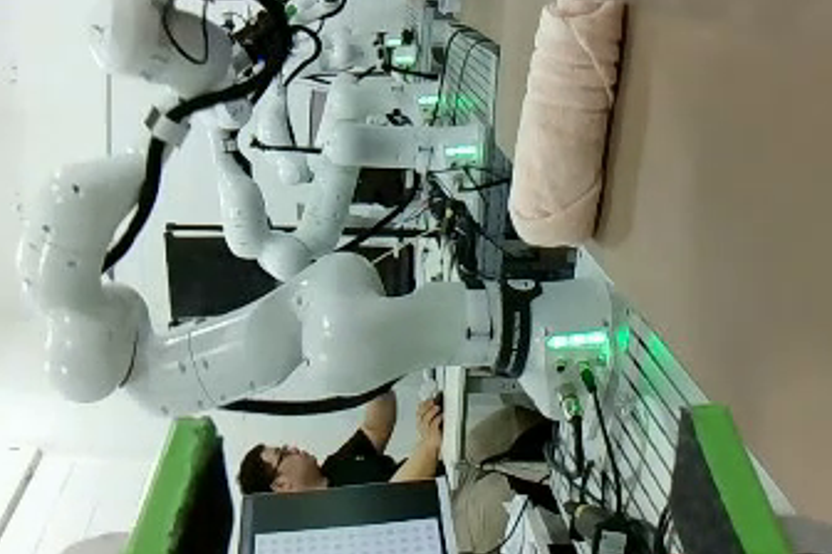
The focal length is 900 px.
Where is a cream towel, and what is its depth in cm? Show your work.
Position in the image: (558, 179)
Edges: (547, 244), (582, 0)
Span in the image = √((582 − 547)² + (244 − 0)²) = 246 px
Real span ≈ 21.1 cm
Depth = focal length × real span ÷ span in the image = 900 × 21.1 ÷ 246 = 77.2 cm
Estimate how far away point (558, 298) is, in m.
1.128
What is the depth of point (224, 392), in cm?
105.5
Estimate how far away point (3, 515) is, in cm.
332.0
